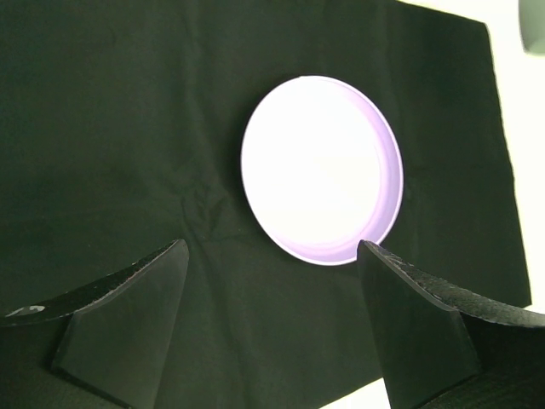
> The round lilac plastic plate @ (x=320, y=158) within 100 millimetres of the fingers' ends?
no
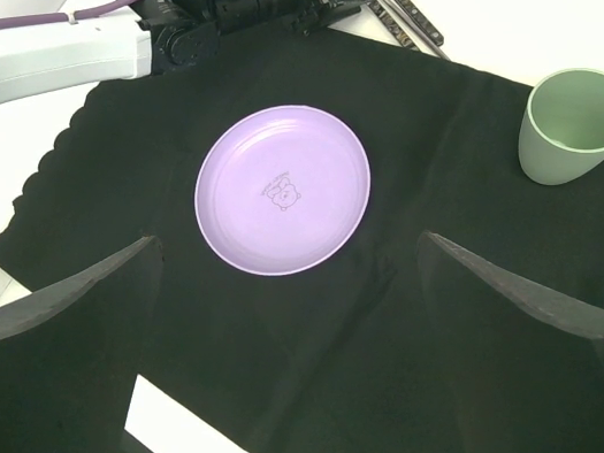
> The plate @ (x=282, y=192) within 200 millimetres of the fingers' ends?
no
